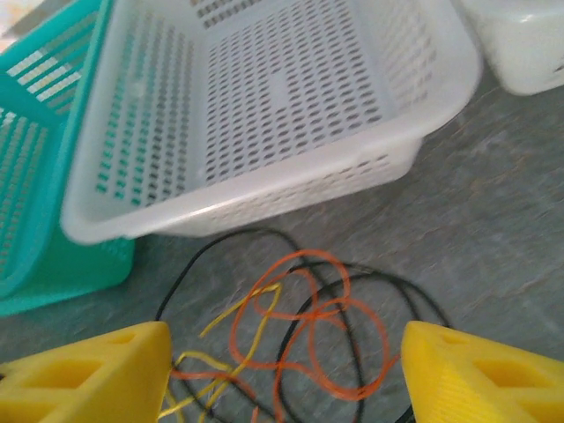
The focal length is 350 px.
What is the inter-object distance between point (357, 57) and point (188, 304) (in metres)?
0.268

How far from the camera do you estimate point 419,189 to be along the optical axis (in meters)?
0.247

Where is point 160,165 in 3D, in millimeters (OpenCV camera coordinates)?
(-112, -39, 309)

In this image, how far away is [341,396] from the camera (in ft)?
0.698

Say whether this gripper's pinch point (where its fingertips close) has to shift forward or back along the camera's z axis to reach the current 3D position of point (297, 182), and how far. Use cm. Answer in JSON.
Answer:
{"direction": "forward", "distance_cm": 7.3}

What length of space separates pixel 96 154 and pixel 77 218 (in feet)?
0.195

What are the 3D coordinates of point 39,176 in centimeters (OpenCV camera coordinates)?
(-33.5, -4.3, 46.4)

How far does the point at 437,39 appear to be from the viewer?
6.56 inches

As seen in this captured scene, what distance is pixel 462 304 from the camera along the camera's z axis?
8.13 inches

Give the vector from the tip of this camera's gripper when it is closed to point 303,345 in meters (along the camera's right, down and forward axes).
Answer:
(0.012, 0.058, 0.142)

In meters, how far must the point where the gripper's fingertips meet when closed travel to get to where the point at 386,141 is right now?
0.098

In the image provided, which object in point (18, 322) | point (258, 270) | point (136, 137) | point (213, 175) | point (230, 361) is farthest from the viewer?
point (18, 322)

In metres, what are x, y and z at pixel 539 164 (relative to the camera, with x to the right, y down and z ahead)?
(0.164, -0.029, 0.220)

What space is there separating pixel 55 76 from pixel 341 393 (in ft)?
1.672

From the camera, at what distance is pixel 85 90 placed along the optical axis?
28.3 centimetres

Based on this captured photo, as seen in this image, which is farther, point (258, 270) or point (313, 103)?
point (313, 103)

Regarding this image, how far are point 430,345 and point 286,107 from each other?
0.922 ft

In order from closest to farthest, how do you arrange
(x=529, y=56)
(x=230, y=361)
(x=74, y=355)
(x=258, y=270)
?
(x=74, y=355), (x=529, y=56), (x=230, y=361), (x=258, y=270)

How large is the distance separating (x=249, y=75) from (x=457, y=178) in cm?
24.0

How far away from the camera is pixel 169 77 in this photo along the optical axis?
364 mm

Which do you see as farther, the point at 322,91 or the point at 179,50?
the point at 179,50

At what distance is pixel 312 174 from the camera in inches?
6.37

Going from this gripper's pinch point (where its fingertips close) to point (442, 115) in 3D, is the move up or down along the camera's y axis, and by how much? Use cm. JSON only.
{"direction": "up", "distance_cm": 7.5}

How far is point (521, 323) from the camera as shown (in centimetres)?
19.1

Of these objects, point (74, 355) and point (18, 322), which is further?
point (18, 322)

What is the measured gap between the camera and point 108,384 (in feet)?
0.208
